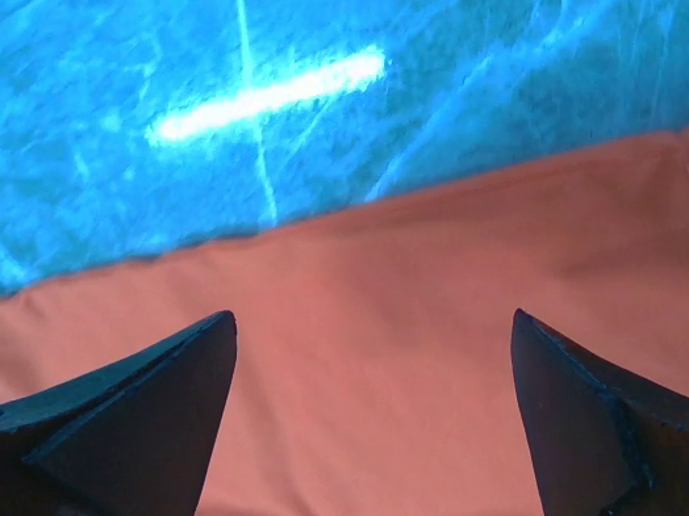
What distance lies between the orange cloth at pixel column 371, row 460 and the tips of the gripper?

10.0cm.

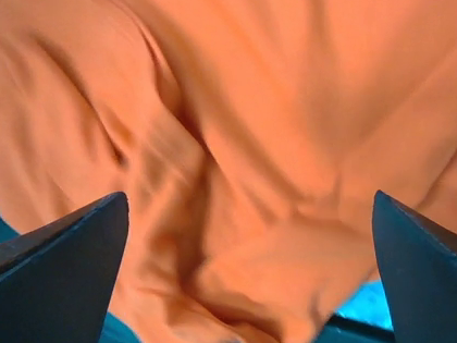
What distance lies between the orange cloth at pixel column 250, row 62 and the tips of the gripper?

9.2cm.

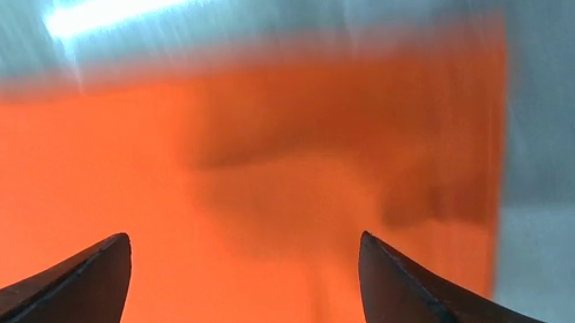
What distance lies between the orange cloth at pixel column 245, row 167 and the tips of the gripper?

3.0cm.

